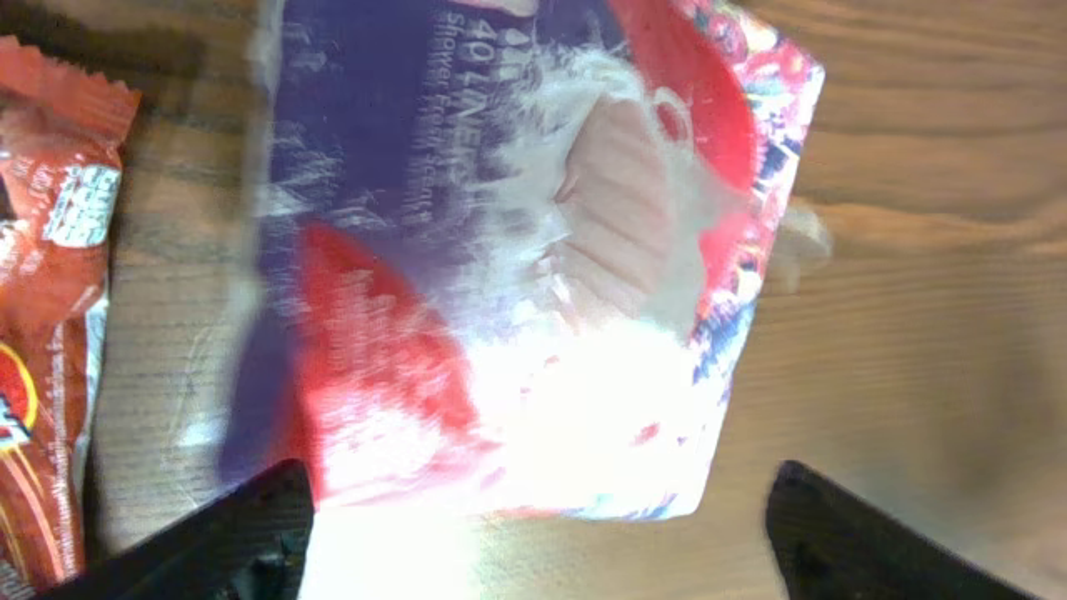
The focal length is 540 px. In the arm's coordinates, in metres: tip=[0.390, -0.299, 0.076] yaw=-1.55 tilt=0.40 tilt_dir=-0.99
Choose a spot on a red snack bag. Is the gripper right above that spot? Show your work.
Red snack bag: at (69, 110)
Where the gripper would land: (502, 442)
Offset right in the image ≈ -0.078 m
Offset up in the image ≈ 0.065 m
Image right, in the arm's axes = (cos(yaw), sin(yaw)) = (cos(-1.55), sin(-1.55)) = (0.021, -1.000)
Image up, in the arm's axes = (-sin(yaw), cos(yaw)) = (1.000, 0.021)
Move = offset right × image right + offset up × image up = -0.078 × (0.021, -1.000) + 0.065 × (1.000, 0.021) = (0.063, 0.079) m
Target = tip + move = (0.390, -0.299) + (0.063, 0.079) = (0.453, -0.220) m
Distance to move = √(0.063² + 0.079²) = 0.101 m
Lined up (within 0.02 m)? 0.101 ≥ 0.02, so no
